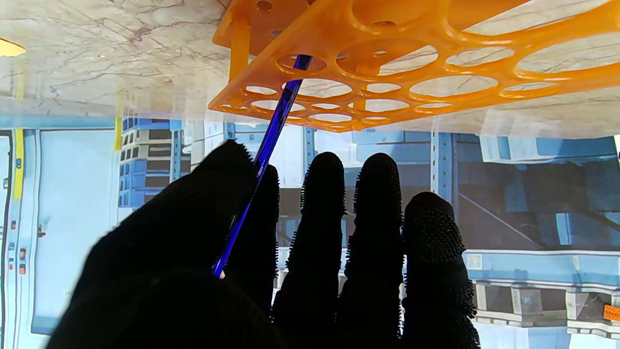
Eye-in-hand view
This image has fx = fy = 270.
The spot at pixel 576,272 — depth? 42.6 centimeters.
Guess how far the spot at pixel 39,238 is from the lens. 49.9 centimeters.
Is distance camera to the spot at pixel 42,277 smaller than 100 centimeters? Yes.
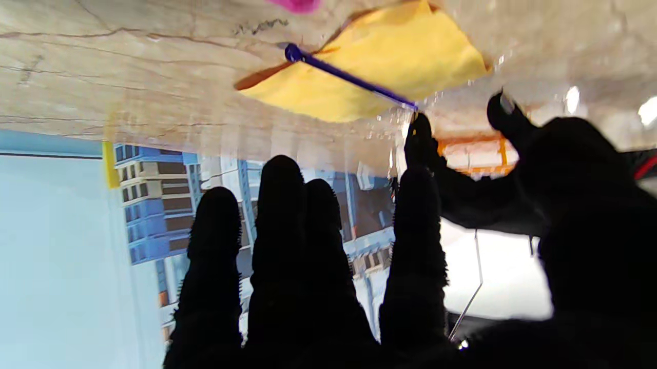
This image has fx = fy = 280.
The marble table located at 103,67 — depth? 19.1 centimeters.
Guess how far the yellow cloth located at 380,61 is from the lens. 20.2 centimeters.
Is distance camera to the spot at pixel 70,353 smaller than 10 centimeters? No.
